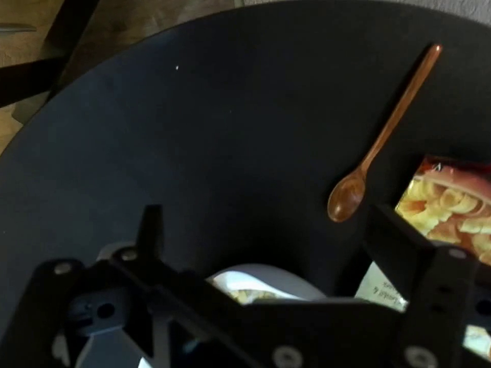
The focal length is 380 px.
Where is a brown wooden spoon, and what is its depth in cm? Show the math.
Location: (387, 130)
Endpoints: (333, 220), (427, 48)
Apparent span = √((427 - 333)² + (220 - 48)²) = 196 px
Physical span ≈ 22.5 cm
Depth = focal length × physical span / apparent span = 380 × 22.5 / 196 = 43.6 cm
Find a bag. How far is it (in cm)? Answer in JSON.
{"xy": [464, 207], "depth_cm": 44.7}
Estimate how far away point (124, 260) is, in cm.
11.2
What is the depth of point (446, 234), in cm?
46.3
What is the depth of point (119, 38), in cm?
117.0
